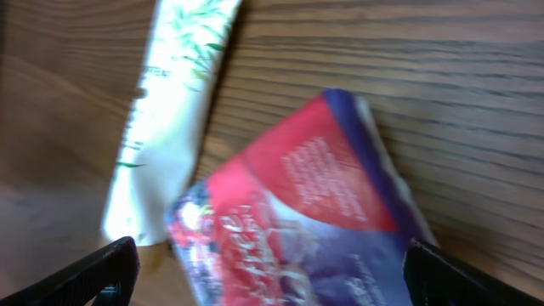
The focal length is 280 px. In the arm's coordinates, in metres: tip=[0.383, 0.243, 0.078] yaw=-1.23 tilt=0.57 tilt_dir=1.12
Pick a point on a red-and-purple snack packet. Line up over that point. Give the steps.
Red-and-purple snack packet: at (293, 228)
Going straight down, the gripper lands at: (291, 233)
Error right in the picture ≈ 0.001 m
Error up in the picture ≈ 0.003 m
Picture right, in the arm's axes = (cos(yaw), sin(yaw)) = (cos(-1.23), sin(-1.23)) = (0.334, -0.942)
Picture up, in the arm's axes = (-sin(yaw), cos(yaw)) = (0.942, 0.334)
Move = error right * picture right + error up * picture up = 0.001 * (0.334, -0.942) + 0.003 * (0.942, 0.334) = (0.003, 0.000) m
Goal = tip + move = (0.383, 0.243) + (0.003, 0.000) = (0.386, 0.243) m
Distance to move = sqrt(0.003^2 + 0.000^2) = 0.003 m
Already lined up (within 0.02 m)? 0.003 < 0.02, so yes
